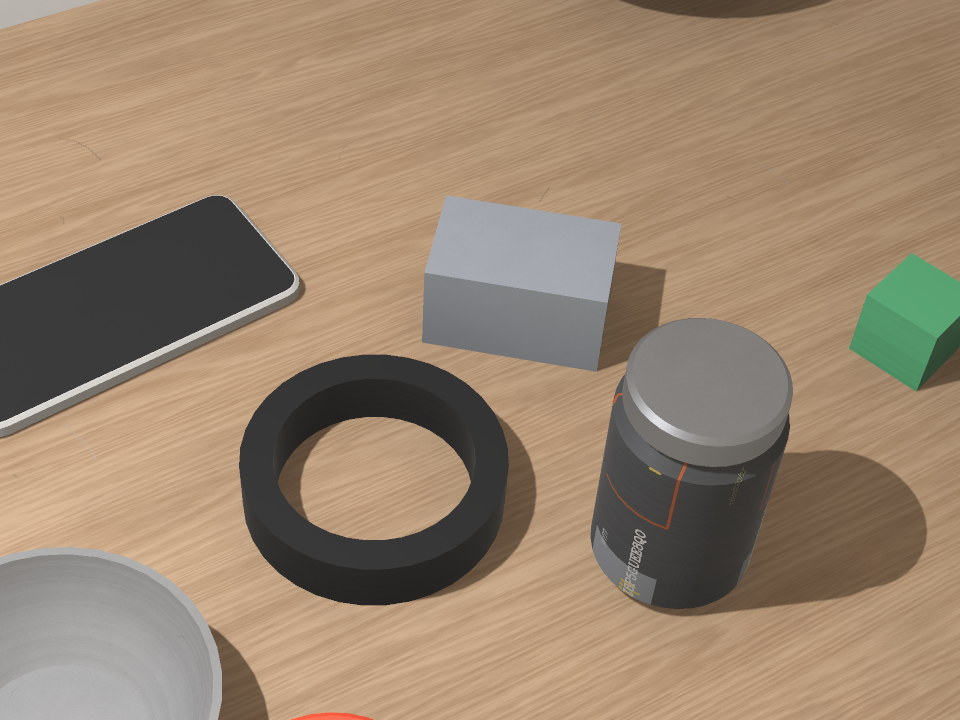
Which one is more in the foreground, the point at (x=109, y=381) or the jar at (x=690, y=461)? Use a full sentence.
Depth-wise, of the point at (x=109, y=381) and the jar at (x=690, y=461), the nearer is the jar at (x=690, y=461).
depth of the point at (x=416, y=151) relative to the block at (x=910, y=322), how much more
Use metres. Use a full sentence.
Depth-wise, the point at (x=416, y=151) exceeds the block at (x=910, y=322) by 0.10 m.
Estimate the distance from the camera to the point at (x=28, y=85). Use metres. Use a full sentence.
The distance between the lens and the point at (x=28, y=85) is 0.78 m.
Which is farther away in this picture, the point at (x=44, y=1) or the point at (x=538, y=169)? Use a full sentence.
Of the point at (x=44, y=1) and the point at (x=538, y=169), the more remote from the camera is the point at (x=44, y=1).
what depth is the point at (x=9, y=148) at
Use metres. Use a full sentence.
The point at (x=9, y=148) is at a depth of 0.75 m.
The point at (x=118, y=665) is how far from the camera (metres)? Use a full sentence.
Relative to the camera, the point at (x=118, y=665) sits at a depth of 0.58 m.
